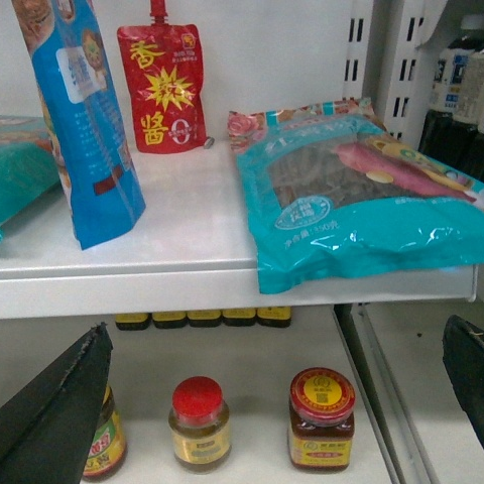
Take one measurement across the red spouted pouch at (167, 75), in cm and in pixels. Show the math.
Actual span ≈ 9.6 cm
Opposite edges: (127, 83), (203, 69)
Span in the image = √((203 − 127)² + (83 − 69)²) = 77 px
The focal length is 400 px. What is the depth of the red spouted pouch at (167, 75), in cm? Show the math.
Distance = focal length × actual span ÷ span in the image = 400 × 9.6 ÷ 77 = 49.9 cm
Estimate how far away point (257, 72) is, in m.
0.55
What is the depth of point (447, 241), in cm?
25.6
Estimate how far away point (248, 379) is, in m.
0.59
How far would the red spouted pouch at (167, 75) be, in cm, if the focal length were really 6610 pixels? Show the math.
Distance = focal length × actual span ÷ span in the image = 6610 × 9.6 ÷ 77 = 824.1 cm
